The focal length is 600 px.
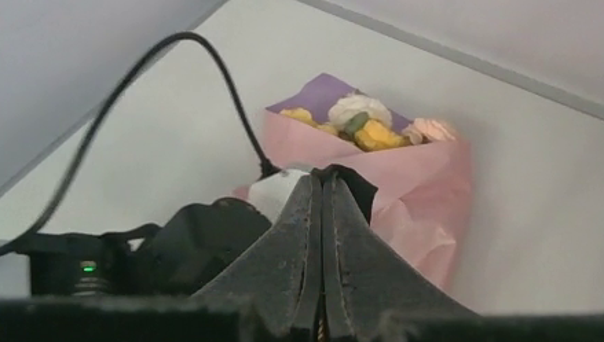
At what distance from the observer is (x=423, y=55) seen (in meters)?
0.797

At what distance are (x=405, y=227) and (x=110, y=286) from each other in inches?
10.52

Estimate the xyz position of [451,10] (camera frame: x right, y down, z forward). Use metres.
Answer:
(0.196, -0.209, 0.750)

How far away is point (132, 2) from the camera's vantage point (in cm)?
86.9

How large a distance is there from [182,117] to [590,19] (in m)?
0.519

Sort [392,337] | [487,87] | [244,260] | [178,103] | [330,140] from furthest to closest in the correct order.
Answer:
[178,103] > [487,87] > [330,140] > [244,260] > [392,337]

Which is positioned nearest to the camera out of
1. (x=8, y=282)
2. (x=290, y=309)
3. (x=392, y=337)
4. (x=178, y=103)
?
(x=392, y=337)

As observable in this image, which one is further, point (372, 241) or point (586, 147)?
point (586, 147)

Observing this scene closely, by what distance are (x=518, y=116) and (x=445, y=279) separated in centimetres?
26.2

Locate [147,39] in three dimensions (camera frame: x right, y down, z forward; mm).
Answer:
(-240, -207, 923)

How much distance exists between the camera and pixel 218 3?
95.8cm

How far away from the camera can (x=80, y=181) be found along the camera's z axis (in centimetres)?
76.8

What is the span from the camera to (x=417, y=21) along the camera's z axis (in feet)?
2.657

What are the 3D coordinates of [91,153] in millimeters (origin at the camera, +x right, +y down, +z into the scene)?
(-276, -25, 794)

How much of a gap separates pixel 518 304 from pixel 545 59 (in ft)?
1.024

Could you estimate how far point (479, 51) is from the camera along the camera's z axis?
773mm

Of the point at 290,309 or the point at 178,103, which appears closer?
the point at 290,309

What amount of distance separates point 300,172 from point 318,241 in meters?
0.375

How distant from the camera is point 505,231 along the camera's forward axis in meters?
0.626

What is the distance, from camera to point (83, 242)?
39.2 centimetres

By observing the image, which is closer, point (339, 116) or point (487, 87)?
point (339, 116)

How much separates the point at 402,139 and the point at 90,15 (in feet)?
1.606

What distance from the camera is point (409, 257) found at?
1.825ft
